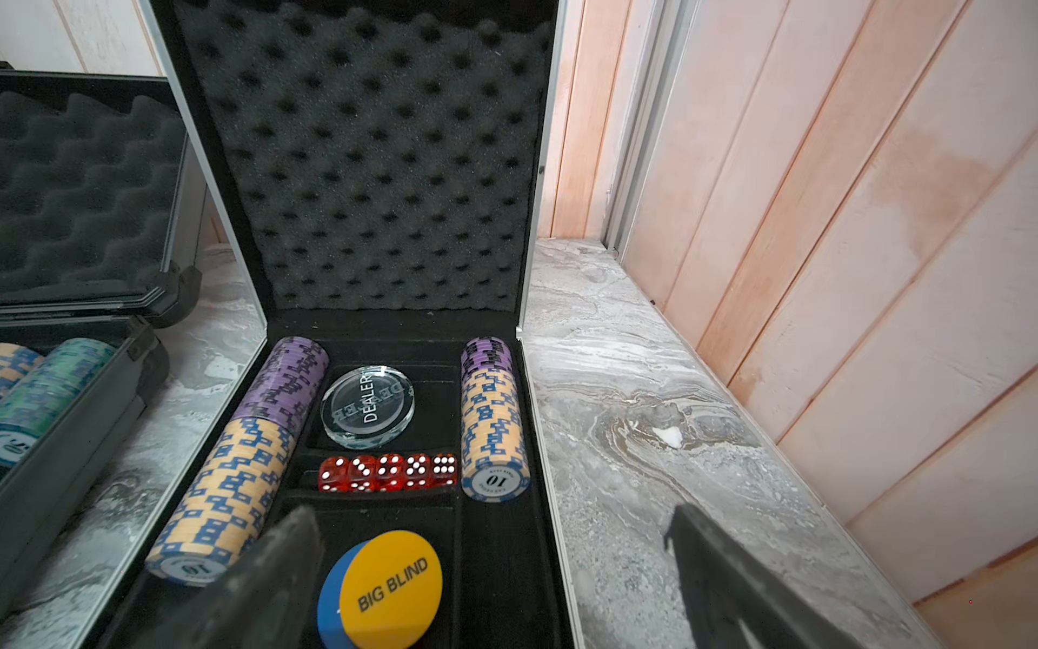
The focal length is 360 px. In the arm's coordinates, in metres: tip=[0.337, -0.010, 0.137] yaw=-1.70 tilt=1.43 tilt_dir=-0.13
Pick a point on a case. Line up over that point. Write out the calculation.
Case: pixel (365, 123)
Going straight down, the gripper lands: below the image
Offset right in the image ≈ -0.085 m
Offset up in the image ≈ 0.194 m
Image right, in the arm's axes = (cos(yaw), sin(yaw)) = (cos(-1.70), sin(-1.70)) = (-0.129, -0.992)
Image up, in the arm's axes = (-sin(yaw), cos(yaw)) = (0.992, -0.129)
Move = offset right × image right + offset up × image up = -0.085 × (-0.129, -0.992) + 0.194 × (0.992, -0.129) = (0.203, 0.059) m
Target = tip + move = (0.337, -0.010) + (0.203, 0.059) = (0.540, 0.049) m
Distance to move = √(0.203² + 0.059²) = 0.211 m
Lined up to begin with (within 0.02 m)? 0.211 ≥ 0.02, so no
